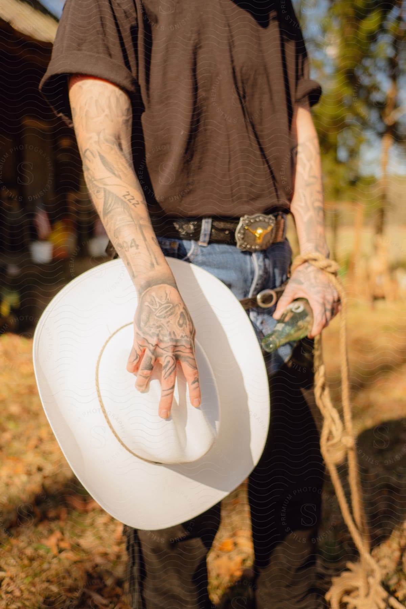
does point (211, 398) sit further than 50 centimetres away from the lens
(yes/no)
Yes.
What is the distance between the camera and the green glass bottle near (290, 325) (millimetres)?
866 millimetres.
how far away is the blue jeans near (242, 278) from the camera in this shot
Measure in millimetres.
852 millimetres.
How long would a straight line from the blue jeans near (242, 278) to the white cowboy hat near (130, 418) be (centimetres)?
27.8 centimetres.
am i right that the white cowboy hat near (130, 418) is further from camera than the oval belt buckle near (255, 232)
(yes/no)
No.
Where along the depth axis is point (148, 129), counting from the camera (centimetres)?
79.9 centimetres.
